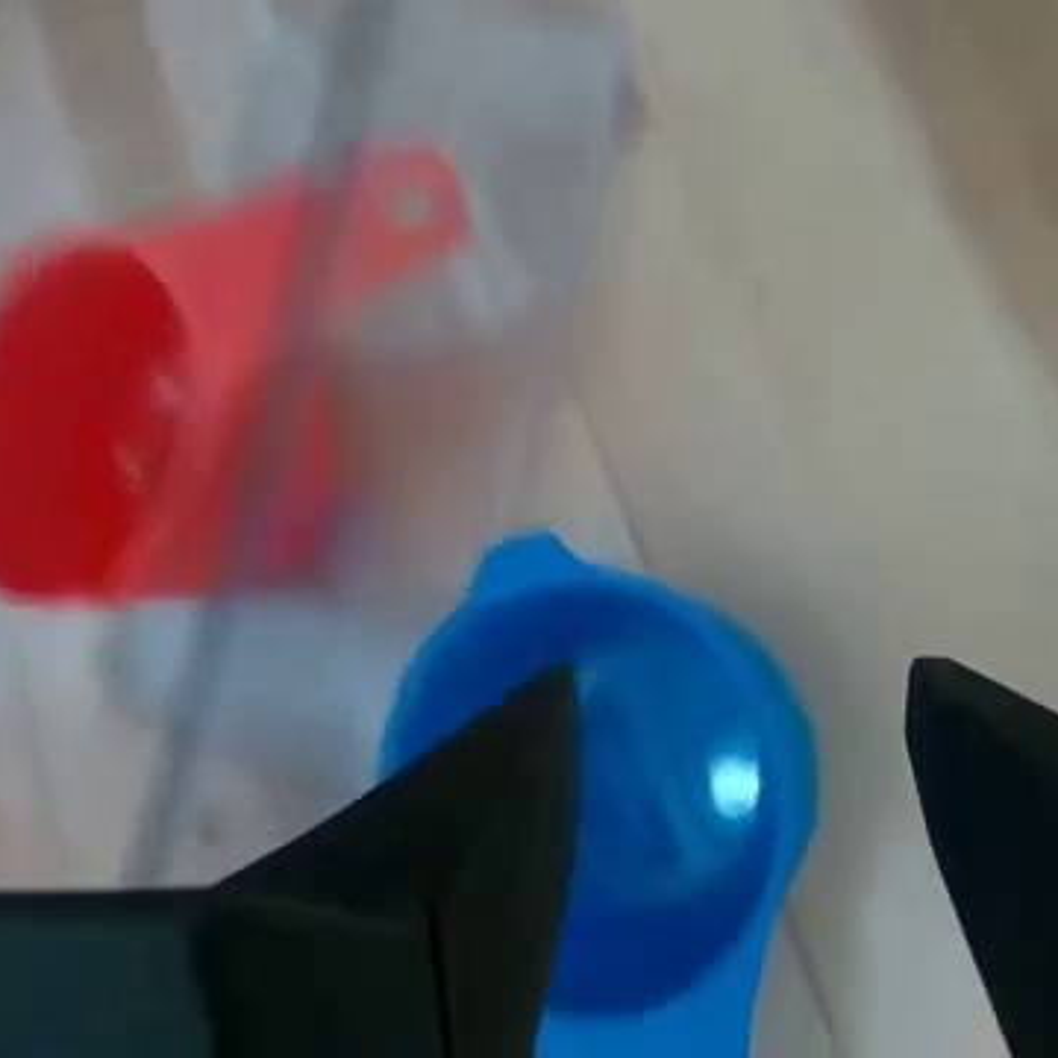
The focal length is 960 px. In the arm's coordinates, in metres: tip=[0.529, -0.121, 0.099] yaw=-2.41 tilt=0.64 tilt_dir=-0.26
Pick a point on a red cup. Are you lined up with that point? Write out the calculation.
Red cup: pixel (124, 327)
Going straight down, the gripper lands at: (878, 707)
Gap right in the image ≈ -0.174 m
Gap up in the image ≈ 0.093 m
Image right, in the arm's axes = (cos(yaw), sin(yaw)) = (cos(-2.41), sin(-2.41)) = (-0.744, -0.668)
Image up, in the arm's axes = (-sin(yaw), cos(yaw)) = (0.668, -0.744)
Move = gap right · image right + gap up · image up = -0.174 · (-0.744, -0.668) + 0.093 · (0.668, -0.744) = (0.192, 0.047) m
New position = tip + move = (0.529, -0.121) + (0.192, 0.047) = (0.721, -0.074) m
Length of the move = √(0.192² + 0.047²) = 0.198 m
Lined up (within 0.02 m)? 0.198 ≥ 0.02, so no
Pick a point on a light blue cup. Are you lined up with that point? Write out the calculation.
Light blue cup: pixel (697, 739)
Going straight down, the gripper lands at: (878, 707)
Gap right in the image ≈ -0.035 m
Gap up in the image ≈ -0.006 m
Image right, in the arm's axes = (cos(yaw), sin(yaw)) = (cos(-2.41), sin(-2.41)) = (-0.744, -0.668)
Image up, in the arm's axes = (-sin(yaw), cos(yaw)) = (0.668, -0.744)
Move = gap right · image right + gap up · image up = -0.035 · (-0.744, -0.668) + (-0.006) · (0.668, -0.744) = (0.022, 0.028) m
New position = tip + move = (0.529, -0.121) + (0.022, 0.028) = (0.551, -0.093) m
Length of the move = √(0.022² + 0.028²) = 0.036 m
Lined up (within 0.02 m)? 0.036 ≥ 0.02, so no
